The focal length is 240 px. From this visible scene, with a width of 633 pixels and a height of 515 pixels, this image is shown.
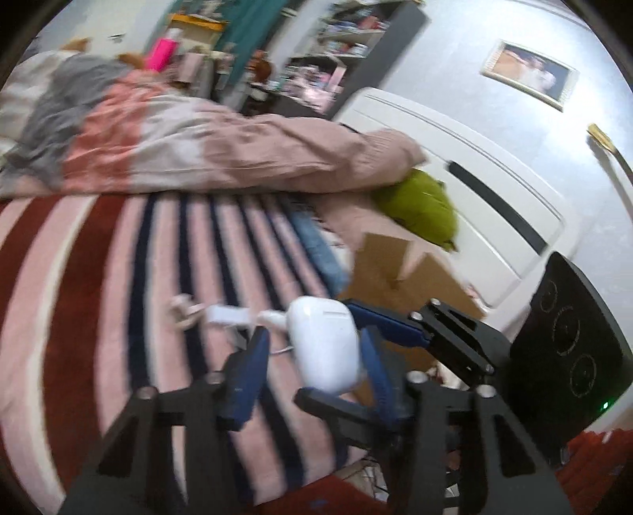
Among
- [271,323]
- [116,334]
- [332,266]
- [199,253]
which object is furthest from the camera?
[332,266]

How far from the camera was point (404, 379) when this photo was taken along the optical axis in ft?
0.271

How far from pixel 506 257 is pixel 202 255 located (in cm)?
89.6

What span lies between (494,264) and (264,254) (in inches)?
29.97

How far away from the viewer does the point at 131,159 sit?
330 millimetres

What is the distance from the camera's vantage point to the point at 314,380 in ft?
0.329

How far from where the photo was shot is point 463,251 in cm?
77.7

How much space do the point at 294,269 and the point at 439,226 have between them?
545 millimetres

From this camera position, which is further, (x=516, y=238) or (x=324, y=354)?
(x=516, y=238)

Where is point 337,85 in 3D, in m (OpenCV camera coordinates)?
(0.157, -1.313, 1.386)

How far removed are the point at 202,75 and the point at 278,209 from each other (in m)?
1.664

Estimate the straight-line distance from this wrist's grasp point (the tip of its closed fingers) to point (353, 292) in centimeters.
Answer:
18.4

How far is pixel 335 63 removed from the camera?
4.623ft

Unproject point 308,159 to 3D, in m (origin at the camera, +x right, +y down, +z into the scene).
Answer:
(-0.018, -0.271, 0.567)

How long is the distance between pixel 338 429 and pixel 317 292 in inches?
14.46

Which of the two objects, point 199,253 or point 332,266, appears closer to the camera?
point 199,253

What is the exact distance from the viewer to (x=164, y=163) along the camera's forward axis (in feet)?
1.254

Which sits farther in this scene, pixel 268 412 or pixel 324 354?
pixel 268 412

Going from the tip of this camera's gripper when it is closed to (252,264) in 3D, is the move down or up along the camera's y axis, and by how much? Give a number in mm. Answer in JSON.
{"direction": "up", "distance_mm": 41}

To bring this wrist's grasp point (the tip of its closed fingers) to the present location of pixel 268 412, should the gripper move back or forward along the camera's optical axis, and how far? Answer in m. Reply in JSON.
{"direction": "forward", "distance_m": 0.104}

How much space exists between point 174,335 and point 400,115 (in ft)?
4.425

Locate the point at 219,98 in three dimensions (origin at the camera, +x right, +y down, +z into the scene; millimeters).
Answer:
(-1066, -1881, 2055)

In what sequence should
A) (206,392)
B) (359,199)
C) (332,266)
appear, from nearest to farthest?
(206,392), (332,266), (359,199)

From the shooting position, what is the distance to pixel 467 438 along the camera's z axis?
6.1cm

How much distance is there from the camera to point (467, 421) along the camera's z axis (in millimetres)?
67

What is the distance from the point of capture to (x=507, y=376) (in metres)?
0.100

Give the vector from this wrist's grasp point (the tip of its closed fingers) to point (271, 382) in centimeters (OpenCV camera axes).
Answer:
(-5.4, 10.4, 13.8)
